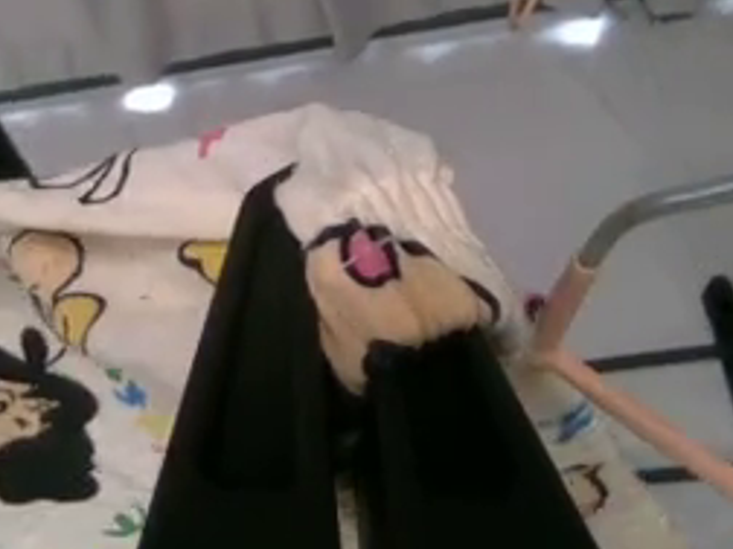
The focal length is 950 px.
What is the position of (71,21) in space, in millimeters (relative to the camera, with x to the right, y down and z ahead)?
(-529, -455, 1621)

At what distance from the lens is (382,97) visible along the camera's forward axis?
5.404 feet

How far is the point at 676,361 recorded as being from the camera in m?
1.323

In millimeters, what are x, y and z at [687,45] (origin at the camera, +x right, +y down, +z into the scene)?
(529, -385, 1630)

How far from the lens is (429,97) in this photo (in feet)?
5.381

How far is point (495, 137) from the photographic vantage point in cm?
157.7

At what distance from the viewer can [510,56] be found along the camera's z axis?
166.7cm

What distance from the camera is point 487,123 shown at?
1595 millimetres

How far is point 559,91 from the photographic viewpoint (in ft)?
5.292

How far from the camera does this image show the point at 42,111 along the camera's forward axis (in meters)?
1.736

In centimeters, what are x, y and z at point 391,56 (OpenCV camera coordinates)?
(4.2, -39.3, 169.9)

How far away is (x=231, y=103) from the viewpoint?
1.686m
